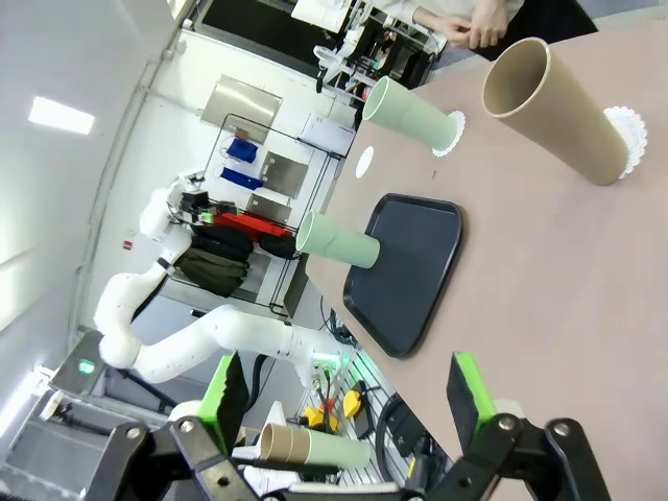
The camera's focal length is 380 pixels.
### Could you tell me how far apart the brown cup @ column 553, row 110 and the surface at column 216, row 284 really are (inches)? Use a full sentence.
Going straight from the brown cup @ column 553, row 110 to the surface at column 216, row 284 covers 162.4 in.

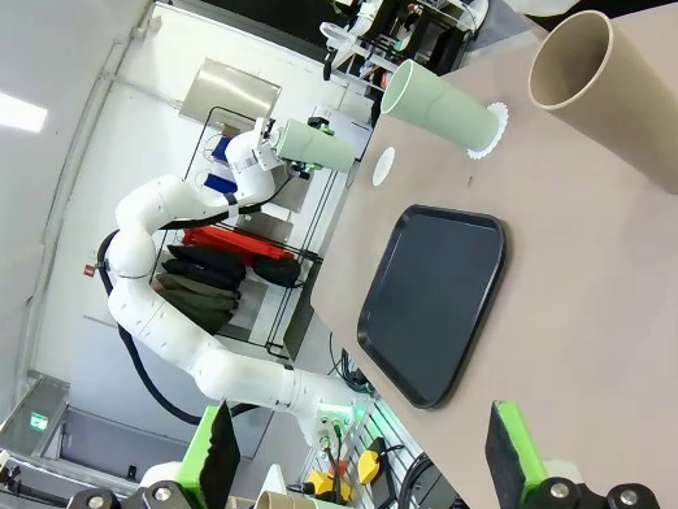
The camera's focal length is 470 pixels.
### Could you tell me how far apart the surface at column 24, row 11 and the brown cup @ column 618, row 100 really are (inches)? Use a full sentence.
Going straight from the surface at column 24, row 11 to the brown cup @ column 618, row 100 covers 119.1 in.

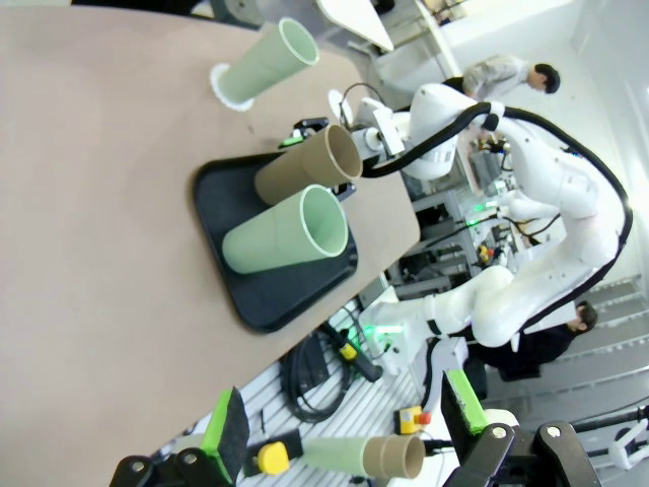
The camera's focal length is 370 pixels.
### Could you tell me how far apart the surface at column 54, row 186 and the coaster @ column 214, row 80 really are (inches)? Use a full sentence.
Going straight from the surface at column 54, row 186 to the coaster @ column 214, row 80 covers 13.3 in.

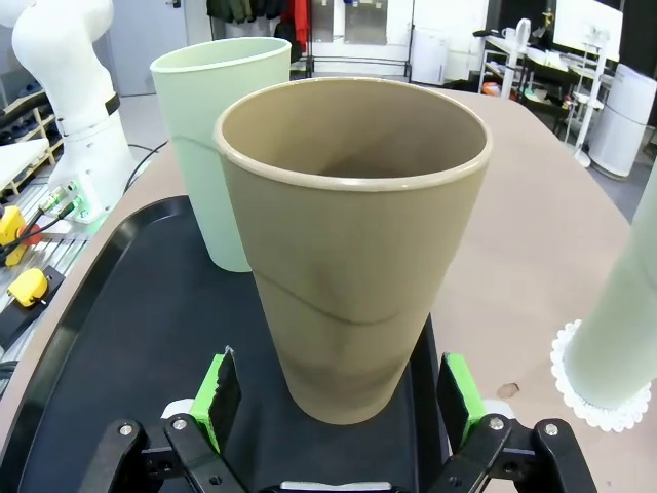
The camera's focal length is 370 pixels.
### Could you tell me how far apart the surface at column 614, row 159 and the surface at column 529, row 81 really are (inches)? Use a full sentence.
Going straight from the surface at column 614, row 159 to the surface at column 529, row 81 covers 34.7 in.

